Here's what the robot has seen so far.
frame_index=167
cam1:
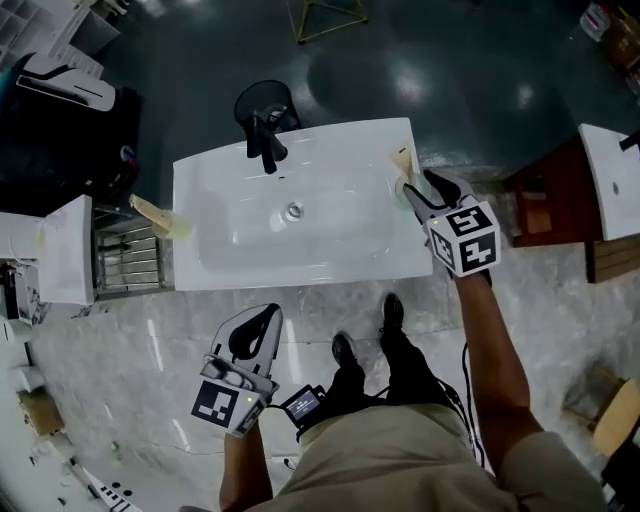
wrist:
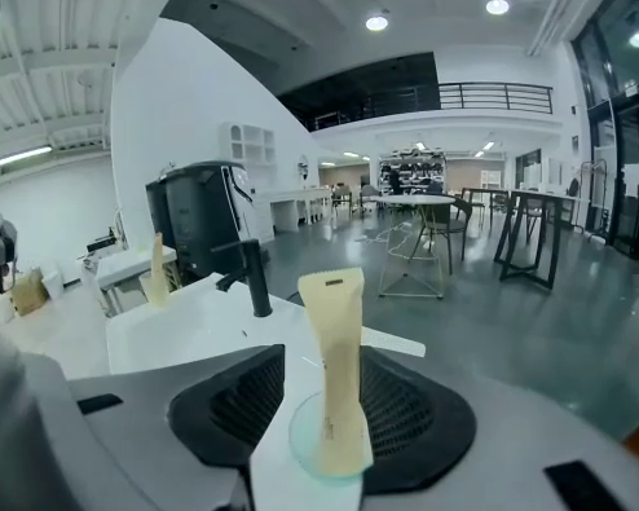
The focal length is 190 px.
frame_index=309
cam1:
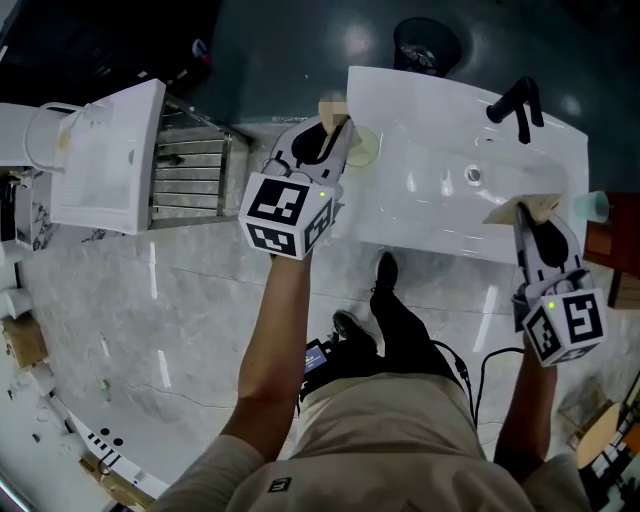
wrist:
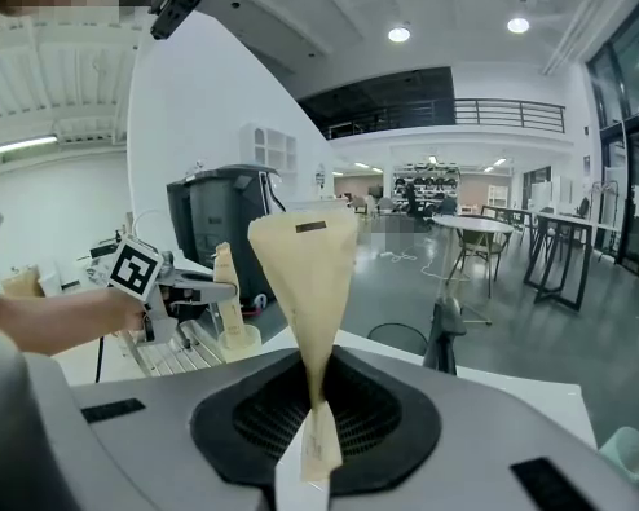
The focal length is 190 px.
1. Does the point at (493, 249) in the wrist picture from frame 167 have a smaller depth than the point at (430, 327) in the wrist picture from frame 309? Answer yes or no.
no
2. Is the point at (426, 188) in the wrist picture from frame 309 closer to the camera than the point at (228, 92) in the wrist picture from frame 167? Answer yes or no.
no
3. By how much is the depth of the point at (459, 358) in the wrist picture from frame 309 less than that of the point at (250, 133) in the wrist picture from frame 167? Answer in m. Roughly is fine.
1.9
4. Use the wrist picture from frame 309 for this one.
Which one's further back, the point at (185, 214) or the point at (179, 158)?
point at (179, 158)
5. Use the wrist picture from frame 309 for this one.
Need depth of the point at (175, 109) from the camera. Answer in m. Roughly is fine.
1.6
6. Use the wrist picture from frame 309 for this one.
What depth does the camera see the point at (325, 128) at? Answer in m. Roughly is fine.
6.8
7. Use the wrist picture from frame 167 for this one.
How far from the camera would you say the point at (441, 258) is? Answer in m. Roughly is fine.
1.9
